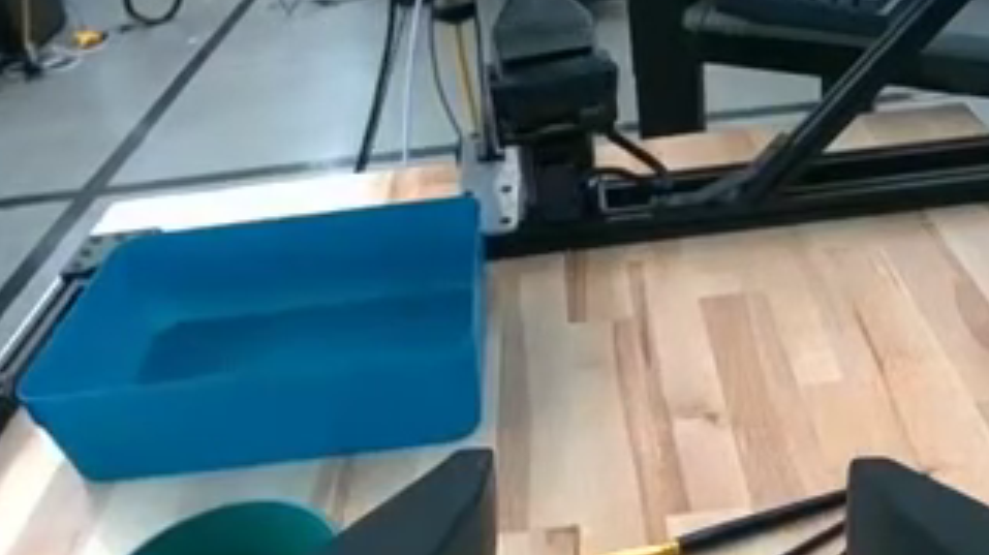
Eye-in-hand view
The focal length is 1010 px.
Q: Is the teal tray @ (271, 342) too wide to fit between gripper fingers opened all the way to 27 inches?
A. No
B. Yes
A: A.
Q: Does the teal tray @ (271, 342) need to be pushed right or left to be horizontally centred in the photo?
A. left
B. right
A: B.
